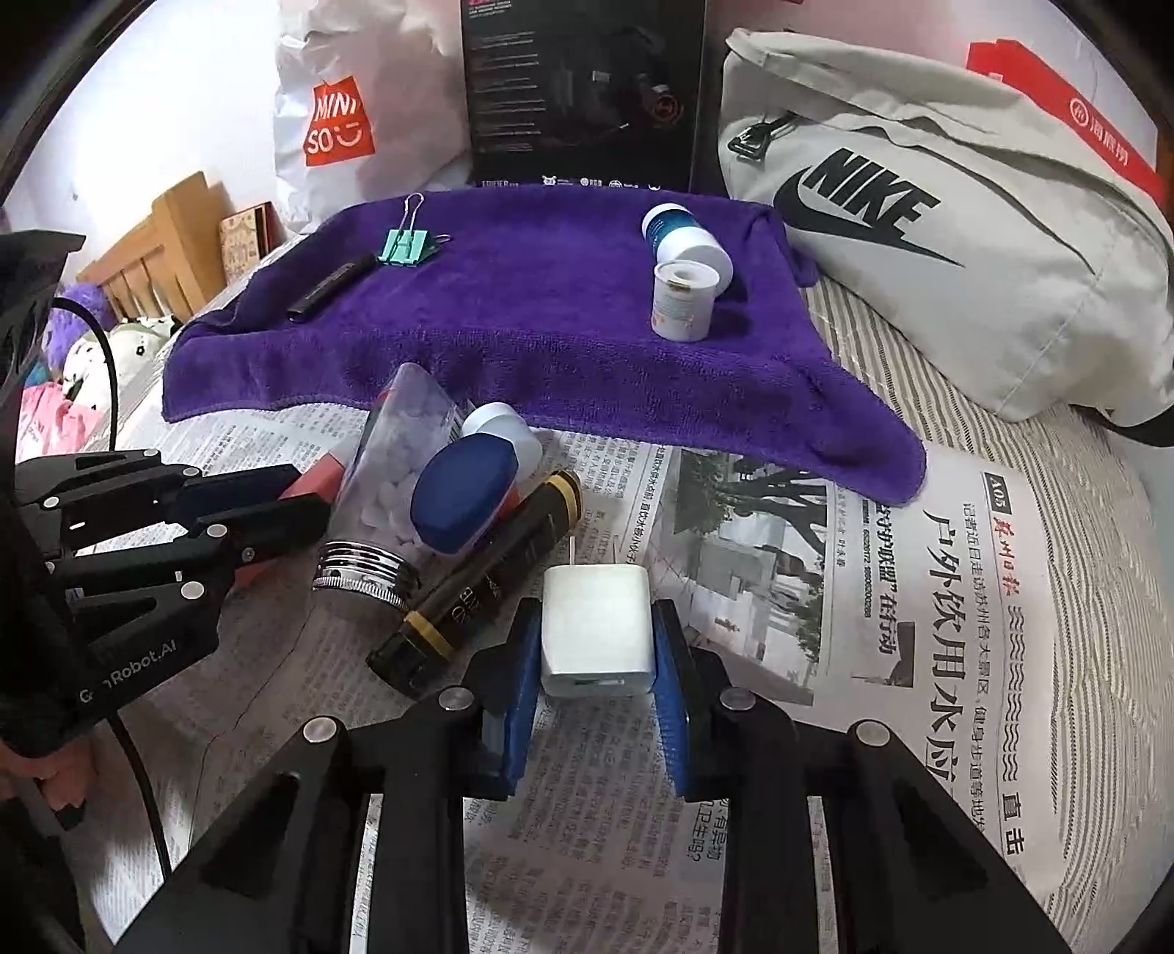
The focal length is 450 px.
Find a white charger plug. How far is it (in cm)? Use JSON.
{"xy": [596, 632], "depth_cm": 10.2}
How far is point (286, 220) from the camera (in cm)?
34.8
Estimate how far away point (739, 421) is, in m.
0.150
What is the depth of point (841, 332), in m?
0.222
